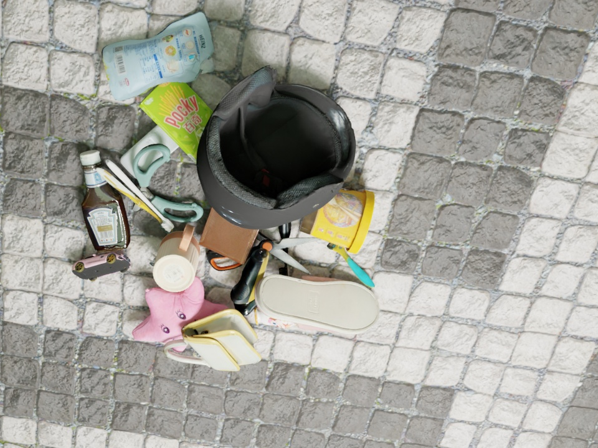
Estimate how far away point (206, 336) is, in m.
1.123
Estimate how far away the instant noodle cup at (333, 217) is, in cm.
105.0
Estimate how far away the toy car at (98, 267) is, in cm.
113.2
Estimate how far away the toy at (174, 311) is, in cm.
115.4
